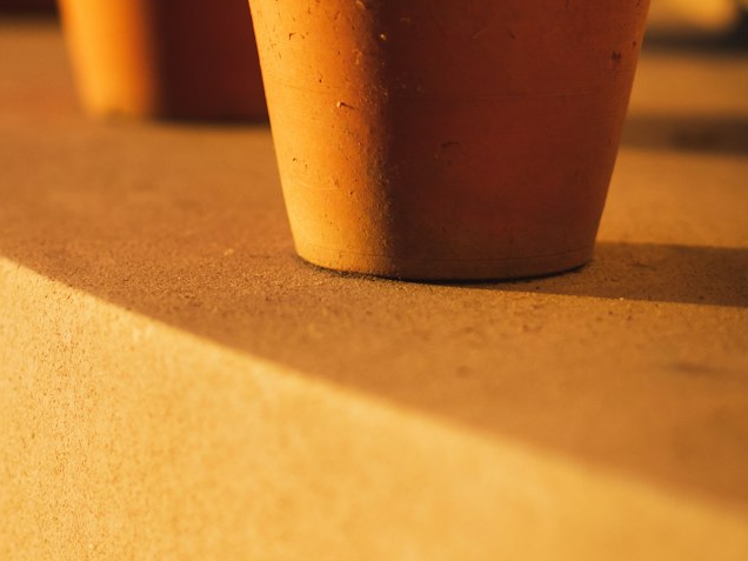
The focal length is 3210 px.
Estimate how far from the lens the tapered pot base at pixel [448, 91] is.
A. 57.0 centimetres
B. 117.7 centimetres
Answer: A. 57.0 centimetres
